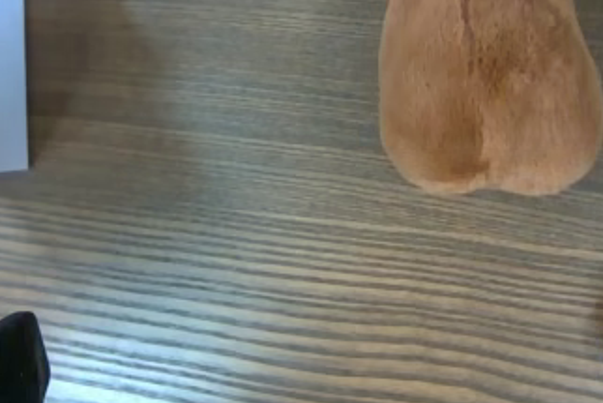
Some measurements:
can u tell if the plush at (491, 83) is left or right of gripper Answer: right
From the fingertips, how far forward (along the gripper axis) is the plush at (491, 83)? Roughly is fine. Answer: 11 centimeters
